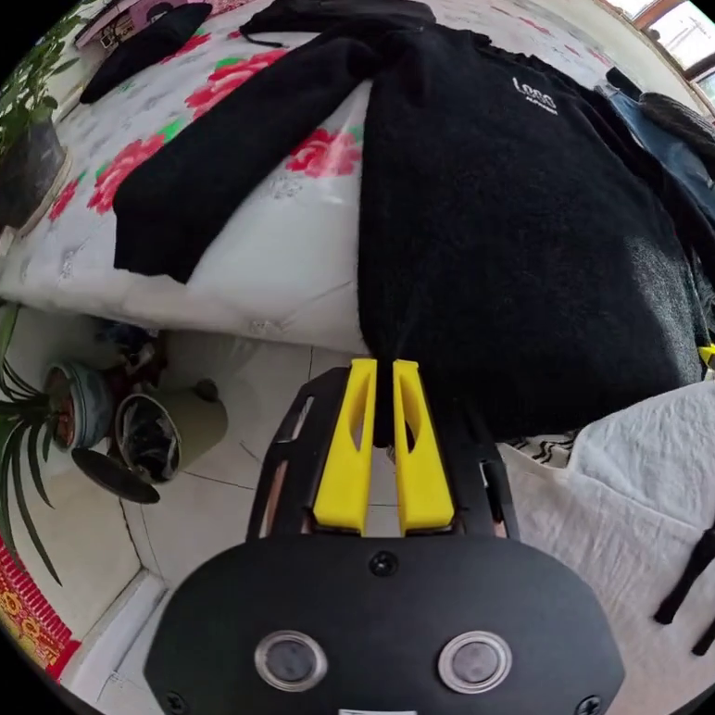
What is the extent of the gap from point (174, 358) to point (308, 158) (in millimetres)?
1070

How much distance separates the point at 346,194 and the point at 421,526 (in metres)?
0.234

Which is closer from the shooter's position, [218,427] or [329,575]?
[329,575]

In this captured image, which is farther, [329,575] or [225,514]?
[225,514]

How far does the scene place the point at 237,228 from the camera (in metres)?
0.191

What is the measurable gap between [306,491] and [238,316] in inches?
7.08

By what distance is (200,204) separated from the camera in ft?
0.556

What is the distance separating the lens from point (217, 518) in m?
0.892

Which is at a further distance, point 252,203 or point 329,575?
point 252,203

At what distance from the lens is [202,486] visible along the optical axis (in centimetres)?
90.6

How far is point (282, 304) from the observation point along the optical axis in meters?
0.200

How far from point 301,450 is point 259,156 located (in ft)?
0.766

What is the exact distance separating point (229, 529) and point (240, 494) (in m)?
0.183

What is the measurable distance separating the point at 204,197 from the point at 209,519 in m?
1.194

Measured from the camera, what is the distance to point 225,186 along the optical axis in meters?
0.173

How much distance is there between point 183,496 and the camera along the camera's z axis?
88.7cm

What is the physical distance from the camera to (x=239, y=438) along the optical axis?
3.146 ft

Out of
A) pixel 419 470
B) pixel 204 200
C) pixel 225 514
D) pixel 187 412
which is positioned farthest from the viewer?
pixel 225 514

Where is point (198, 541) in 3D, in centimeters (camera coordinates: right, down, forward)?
(-73.1, 79.4, 86.1)

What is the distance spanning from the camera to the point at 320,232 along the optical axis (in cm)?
19.5

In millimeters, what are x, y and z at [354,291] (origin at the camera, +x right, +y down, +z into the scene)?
(-3, -51, 197)

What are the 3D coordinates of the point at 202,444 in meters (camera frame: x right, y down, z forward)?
(-0.513, 0.275, 0.745)

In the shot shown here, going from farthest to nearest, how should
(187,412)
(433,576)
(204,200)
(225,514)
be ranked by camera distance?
(225,514) > (187,412) > (204,200) > (433,576)
